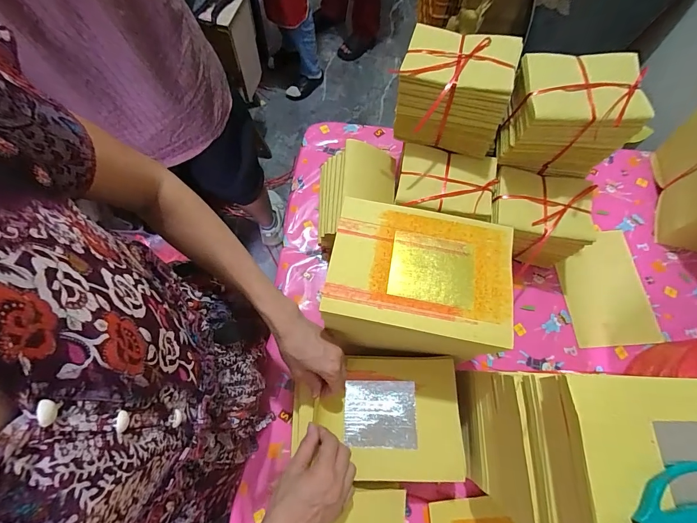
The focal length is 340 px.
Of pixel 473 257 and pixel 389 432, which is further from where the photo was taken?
pixel 389 432

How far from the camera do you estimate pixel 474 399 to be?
497mm

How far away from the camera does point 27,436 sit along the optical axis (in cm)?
16.7

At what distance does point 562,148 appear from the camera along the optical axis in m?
0.53

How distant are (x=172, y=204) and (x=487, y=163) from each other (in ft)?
1.63

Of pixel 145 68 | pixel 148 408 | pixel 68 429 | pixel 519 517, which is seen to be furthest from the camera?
pixel 145 68

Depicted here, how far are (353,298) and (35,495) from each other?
29.9 centimetres

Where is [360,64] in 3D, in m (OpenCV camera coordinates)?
(0.065, -1.033, 1.786)

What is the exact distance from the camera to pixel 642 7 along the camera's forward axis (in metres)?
0.90

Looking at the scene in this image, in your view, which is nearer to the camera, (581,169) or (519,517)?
(519,517)

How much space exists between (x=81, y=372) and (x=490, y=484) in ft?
1.60

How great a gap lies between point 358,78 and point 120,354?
73.98 inches

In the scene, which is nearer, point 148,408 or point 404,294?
point 148,408

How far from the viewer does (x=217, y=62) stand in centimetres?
82.9

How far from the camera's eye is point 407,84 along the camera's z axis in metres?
0.51

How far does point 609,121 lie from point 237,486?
2.471 feet

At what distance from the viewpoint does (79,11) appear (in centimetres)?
53.5

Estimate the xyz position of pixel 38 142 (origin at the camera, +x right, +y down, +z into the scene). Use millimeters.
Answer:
(-205, -79, 226)

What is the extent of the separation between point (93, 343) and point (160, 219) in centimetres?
22.0

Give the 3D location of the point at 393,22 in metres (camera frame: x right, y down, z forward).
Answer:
(0.255, -1.333, 1.904)

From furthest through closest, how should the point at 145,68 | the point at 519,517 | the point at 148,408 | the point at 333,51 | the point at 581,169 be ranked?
the point at 333,51 → the point at 145,68 → the point at 581,169 → the point at 519,517 → the point at 148,408

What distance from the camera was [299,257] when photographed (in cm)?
66.8

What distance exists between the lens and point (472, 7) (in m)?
1.25
